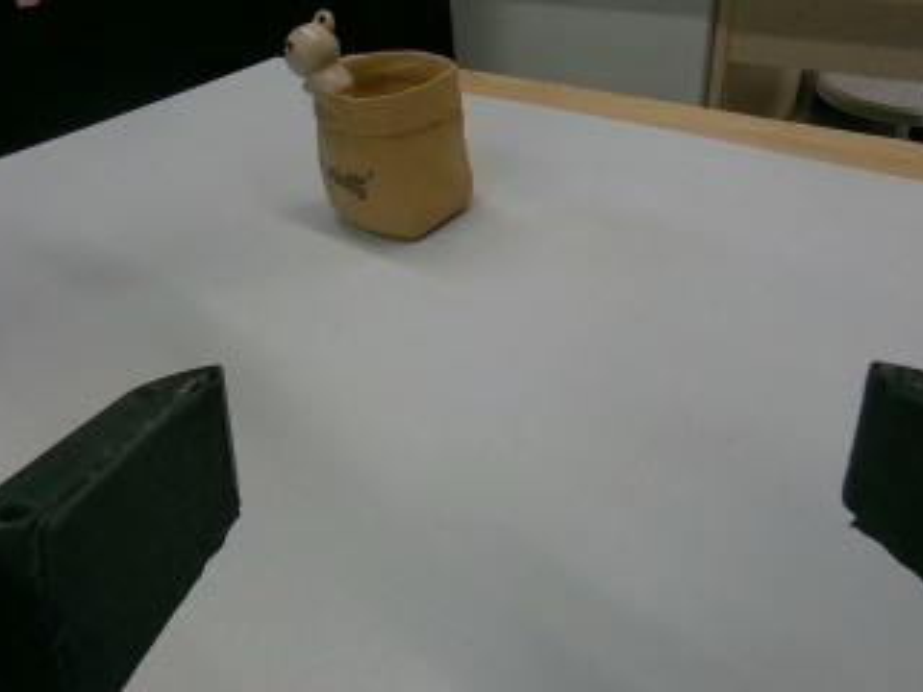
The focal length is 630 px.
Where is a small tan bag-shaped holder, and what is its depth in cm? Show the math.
Location: (393, 148)
Opposite edges: (322, 155), (462, 136)
Size in the image = √((462 − 322)² + (155 − 136)²) = 141 px
Physical size ≈ 7.3 cm
Distance = focal length × physical size ÷ size in the image = 630 × 7.3 ÷ 141 = 32.6 cm
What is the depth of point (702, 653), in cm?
15.9
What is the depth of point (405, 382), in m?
0.251
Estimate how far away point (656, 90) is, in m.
1.463
